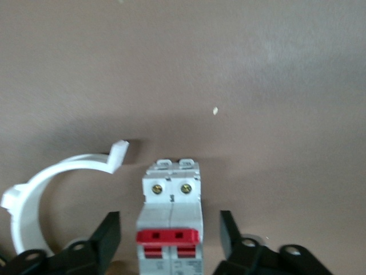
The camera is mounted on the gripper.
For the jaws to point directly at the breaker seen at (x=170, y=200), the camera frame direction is up.
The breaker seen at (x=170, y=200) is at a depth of 136 millimeters.
